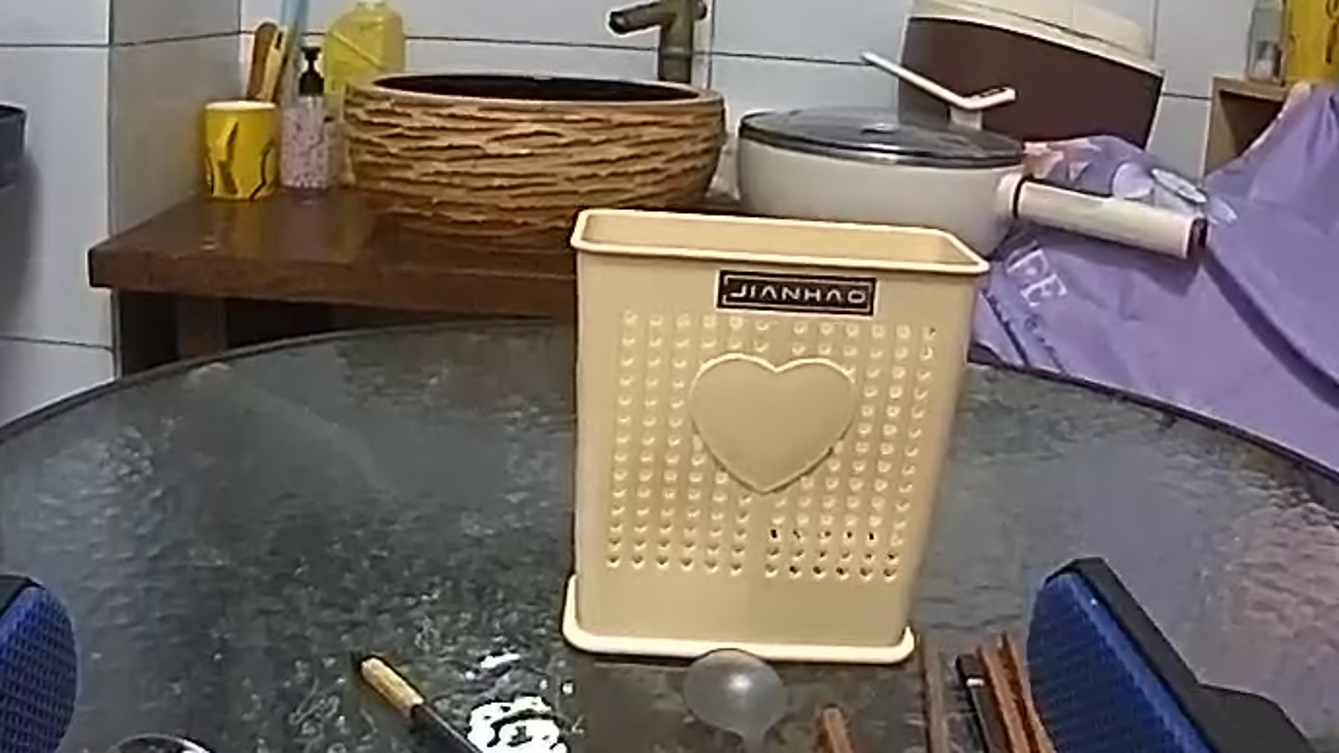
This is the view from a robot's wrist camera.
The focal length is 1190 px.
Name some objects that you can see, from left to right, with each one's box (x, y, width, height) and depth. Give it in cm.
- yellow mug: [202, 99, 77, 103], 130.1 cm
- woven brown basin: [347, 74, 379, 165], 104.6 cm
- cream plastic basket: [565, 210, 421, 454], 39.8 cm

